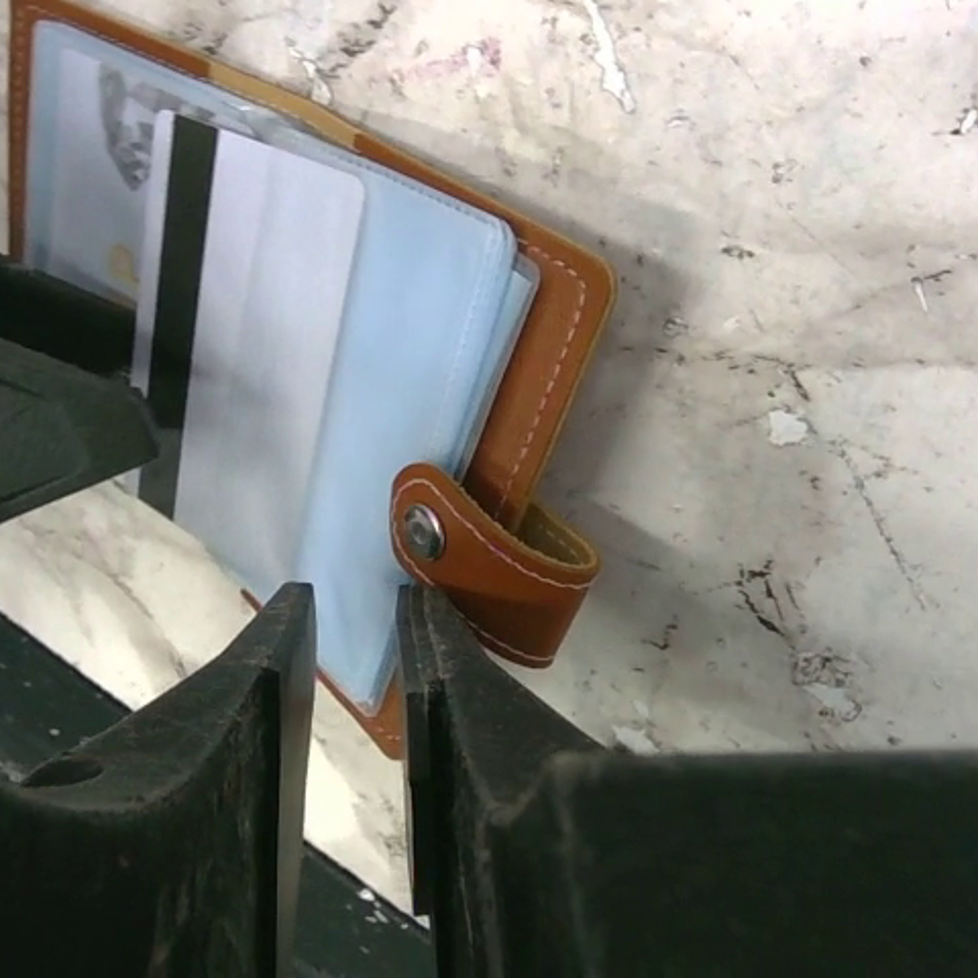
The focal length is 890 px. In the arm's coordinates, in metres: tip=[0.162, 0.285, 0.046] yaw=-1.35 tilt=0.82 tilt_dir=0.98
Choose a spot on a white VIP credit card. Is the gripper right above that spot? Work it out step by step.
White VIP credit card: at (251, 208)
Where the gripper would land: (467, 543)
Gap right in the picture ~ -0.037 m
Gap up in the picture ~ 0.064 m
Picture right, in the arm's axes = (cos(yaw), sin(yaw)) = (cos(-1.35), sin(-1.35)) = (0.219, -0.976)
Picture up, in the arm's axes = (-sin(yaw), cos(yaw)) = (0.976, 0.219)
Move = gap right * picture right + gap up * picture up = -0.037 * (0.219, -0.976) + 0.064 * (0.976, 0.219) = (0.054, 0.050) m
New position = tip + move = (0.162, 0.285) + (0.054, 0.050) = (0.216, 0.335) m
Length of the move = sqrt(0.054**2 + 0.050**2) = 0.074 m
Lined up (within 0.02 m)? 0.074 >= 0.02, so no
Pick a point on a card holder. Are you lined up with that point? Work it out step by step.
Card holder: at (479, 540)
Where the gripper would land: (467, 543)
Gap right in the picture ~ 0.018 m
Gap up in the picture ~ 0.012 m
Picture right, in the arm's axes = (cos(yaw), sin(yaw)) = (cos(-1.35), sin(-1.35)) = (0.219, -0.976)
Picture up, in the arm's axes = (-sin(yaw), cos(yaw)) = (0.976, 0.219)
Move = gap right * picture right + gap up * picture up = 0.018 * (0.219, -0.976) + 0.012 * (0.976, 0.219) = (0.016, -0.015) m
New position = tip + move = (0.162, 0.285) + (0.016, -0.015) = (0.178, 0.270) m
Length of the move = sqrt(0.016**2 + (-0.015)**2) = 0.022 m
Lined up (within 0.02 m)? 0.022 >= 0.02, so no
